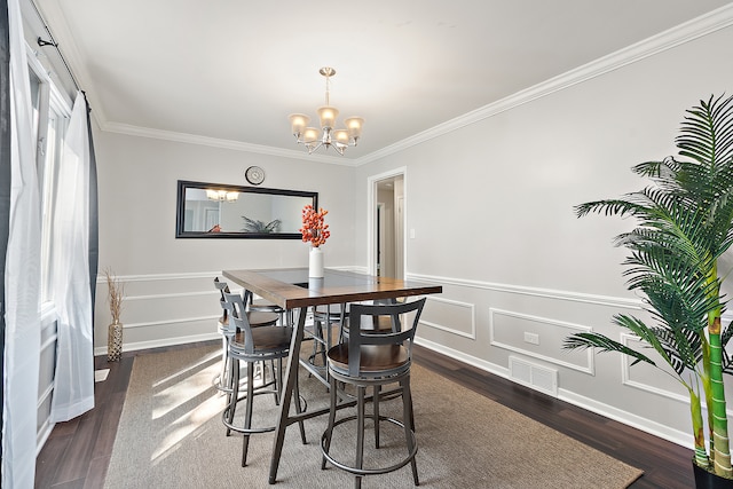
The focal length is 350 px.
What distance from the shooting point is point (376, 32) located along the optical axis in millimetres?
2225

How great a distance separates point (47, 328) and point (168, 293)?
1.96 meters

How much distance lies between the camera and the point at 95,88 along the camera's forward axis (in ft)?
10.00

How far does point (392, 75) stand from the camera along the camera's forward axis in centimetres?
276

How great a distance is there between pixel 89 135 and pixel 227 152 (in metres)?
1.74

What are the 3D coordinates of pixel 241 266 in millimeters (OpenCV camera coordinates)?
(-1685, 292, 4660)

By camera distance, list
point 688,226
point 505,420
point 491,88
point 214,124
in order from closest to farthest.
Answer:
1. point 688,226
2. point 505,420
3. point 491,88
4. point 214,124

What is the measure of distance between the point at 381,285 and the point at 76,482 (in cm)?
190

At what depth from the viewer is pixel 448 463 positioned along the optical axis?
1.95m

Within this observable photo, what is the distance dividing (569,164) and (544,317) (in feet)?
4.13

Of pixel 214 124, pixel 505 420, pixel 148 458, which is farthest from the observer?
pixel 214 124

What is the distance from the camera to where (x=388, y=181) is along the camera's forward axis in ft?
18.5

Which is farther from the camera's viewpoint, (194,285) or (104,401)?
(194,285)

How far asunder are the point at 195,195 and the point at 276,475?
354 cm

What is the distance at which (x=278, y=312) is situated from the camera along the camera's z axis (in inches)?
122

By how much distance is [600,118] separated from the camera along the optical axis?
2559 mm

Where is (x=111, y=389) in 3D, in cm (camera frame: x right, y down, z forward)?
(-214, 122, 291)

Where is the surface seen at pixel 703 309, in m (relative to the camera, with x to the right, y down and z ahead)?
(1.49, 0.29, 1.53)

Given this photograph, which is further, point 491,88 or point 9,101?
point 491,88

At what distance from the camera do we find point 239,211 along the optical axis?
4613 millimetres

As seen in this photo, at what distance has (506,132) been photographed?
3.23 meters

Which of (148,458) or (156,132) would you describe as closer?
(148,458)

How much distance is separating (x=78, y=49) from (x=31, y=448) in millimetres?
2482
